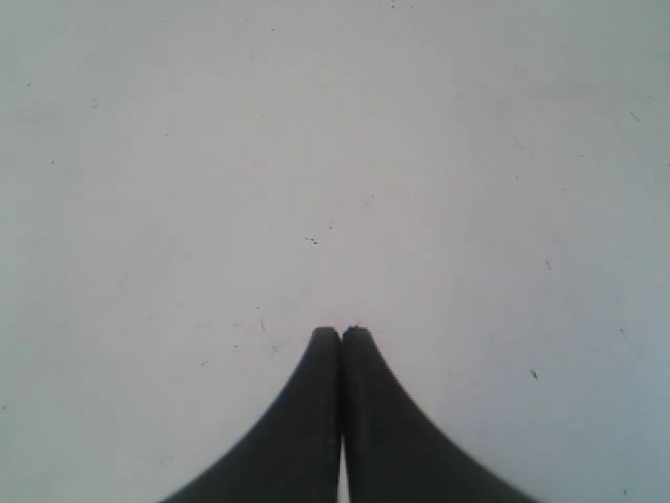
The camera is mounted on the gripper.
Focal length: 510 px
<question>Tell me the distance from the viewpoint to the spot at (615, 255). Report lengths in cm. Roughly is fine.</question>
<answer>33</answer>
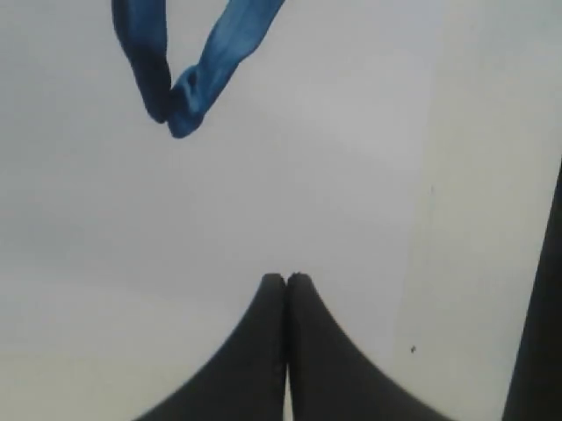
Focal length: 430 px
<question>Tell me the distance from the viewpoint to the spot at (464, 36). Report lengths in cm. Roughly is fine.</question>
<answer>24</answer>
